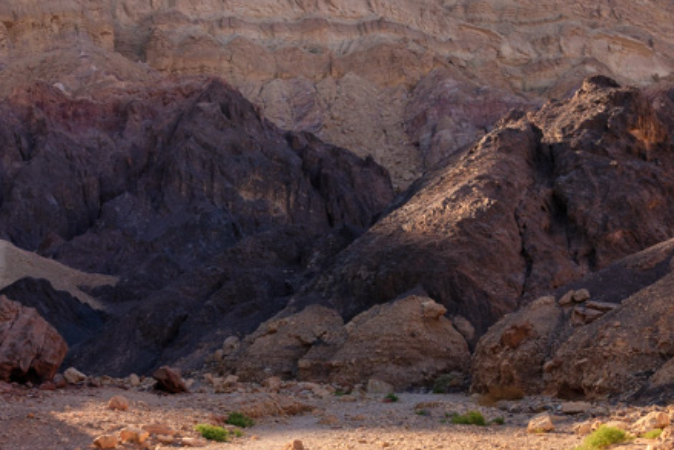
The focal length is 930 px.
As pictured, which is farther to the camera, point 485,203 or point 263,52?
point 263,52

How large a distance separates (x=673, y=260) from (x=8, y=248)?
34731 millimetres

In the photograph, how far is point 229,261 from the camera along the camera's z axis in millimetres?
37499

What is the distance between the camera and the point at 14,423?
40.2ft

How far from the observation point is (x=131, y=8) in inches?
3221

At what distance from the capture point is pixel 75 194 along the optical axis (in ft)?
188

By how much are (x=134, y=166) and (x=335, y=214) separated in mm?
13568

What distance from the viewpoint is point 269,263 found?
122ft

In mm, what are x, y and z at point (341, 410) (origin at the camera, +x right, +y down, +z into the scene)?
(92, 3697, 18133)

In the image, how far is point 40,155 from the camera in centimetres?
5905

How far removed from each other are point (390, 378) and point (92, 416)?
465 inches

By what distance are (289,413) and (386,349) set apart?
7.53m

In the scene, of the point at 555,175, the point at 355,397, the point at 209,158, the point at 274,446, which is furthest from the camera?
the point at 209,158

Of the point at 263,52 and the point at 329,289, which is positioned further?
the point at 263,52

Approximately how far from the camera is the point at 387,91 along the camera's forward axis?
78.6 meters

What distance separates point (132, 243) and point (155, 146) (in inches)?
443

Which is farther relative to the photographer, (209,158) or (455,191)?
(209,158)

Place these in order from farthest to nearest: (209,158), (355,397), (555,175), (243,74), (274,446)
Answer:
1. (243,74)
2. (209,158)
3. (555,175)
4. (355,397)
5. (274,446)

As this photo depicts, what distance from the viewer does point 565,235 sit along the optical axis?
3030 cm

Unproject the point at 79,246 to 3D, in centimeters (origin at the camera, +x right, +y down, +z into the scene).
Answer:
(-1408, 124, 5082)

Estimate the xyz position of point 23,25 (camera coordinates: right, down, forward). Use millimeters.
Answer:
(-23422, -14769, 71258)

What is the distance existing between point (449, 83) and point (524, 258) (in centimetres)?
4912

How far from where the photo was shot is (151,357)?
32406 mm
